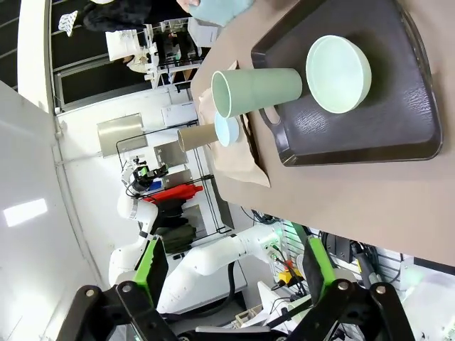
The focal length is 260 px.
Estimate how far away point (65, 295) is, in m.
2.759
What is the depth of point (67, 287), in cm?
289.1
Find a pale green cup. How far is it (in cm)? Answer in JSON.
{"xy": [259, 91], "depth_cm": 42.8}
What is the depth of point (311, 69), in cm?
36.8
